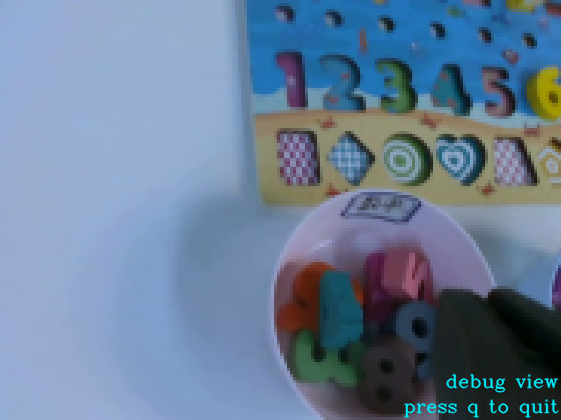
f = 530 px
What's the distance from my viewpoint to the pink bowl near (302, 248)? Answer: approx. 288 mm
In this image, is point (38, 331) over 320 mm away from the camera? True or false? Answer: false
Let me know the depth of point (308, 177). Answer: approx. 312 mm
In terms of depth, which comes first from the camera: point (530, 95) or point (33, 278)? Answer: point (33, 278)
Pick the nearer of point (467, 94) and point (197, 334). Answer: point (197, 334)
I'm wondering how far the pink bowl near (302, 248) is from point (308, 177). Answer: approx. 47 mm
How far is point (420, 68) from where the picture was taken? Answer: approx. 362 mm
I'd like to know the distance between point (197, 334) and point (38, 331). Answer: approx. 73 mm
